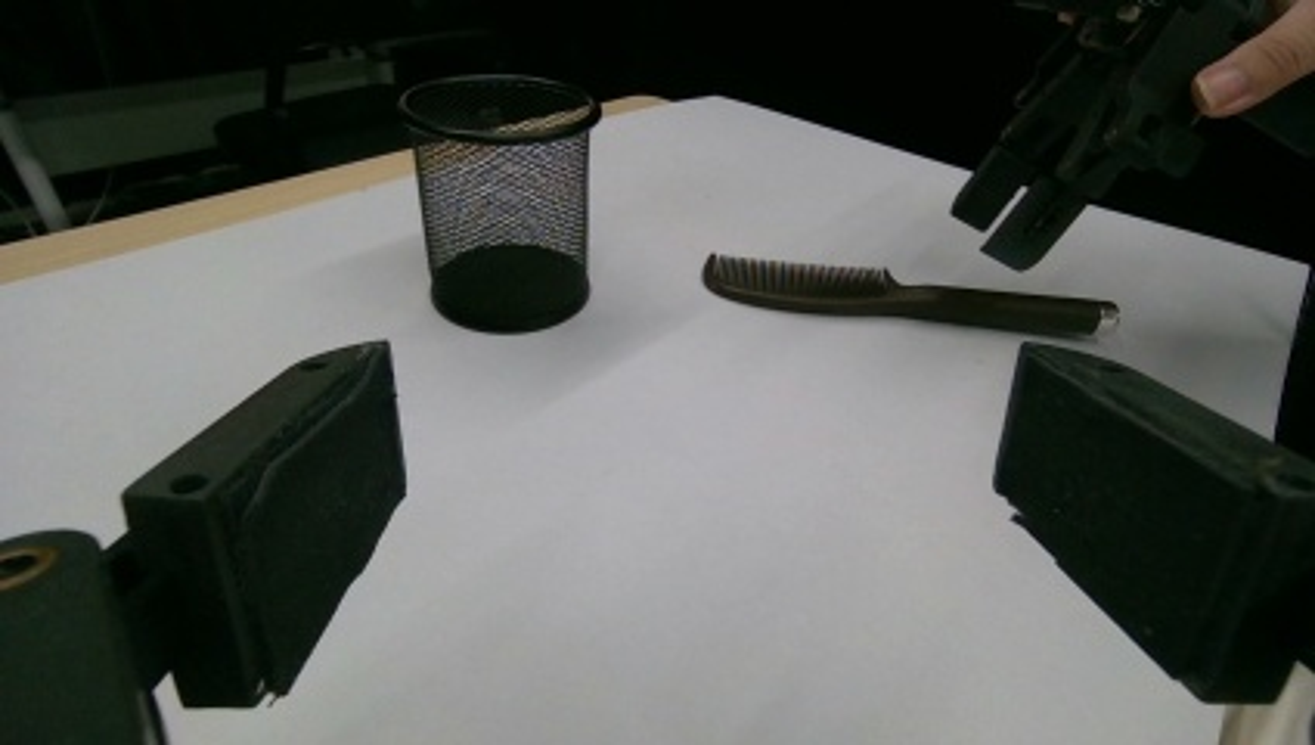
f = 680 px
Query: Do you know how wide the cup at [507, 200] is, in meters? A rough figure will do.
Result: 0.08 m.
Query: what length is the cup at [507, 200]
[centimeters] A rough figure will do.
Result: 13 cm.
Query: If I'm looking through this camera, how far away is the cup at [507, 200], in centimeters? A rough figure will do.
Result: 29 cm.
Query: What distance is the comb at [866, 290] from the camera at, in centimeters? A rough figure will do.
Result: 37 cm.
